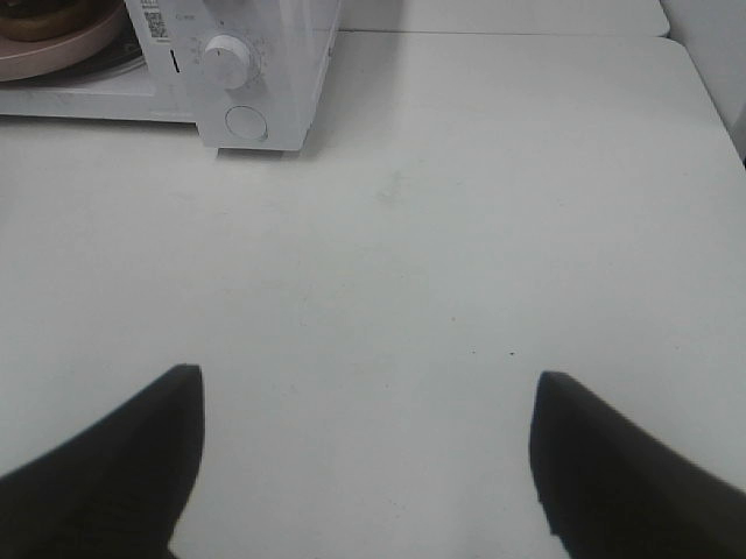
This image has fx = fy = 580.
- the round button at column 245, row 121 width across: 3.8 centimetres
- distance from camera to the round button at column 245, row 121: 50.8 centimetres
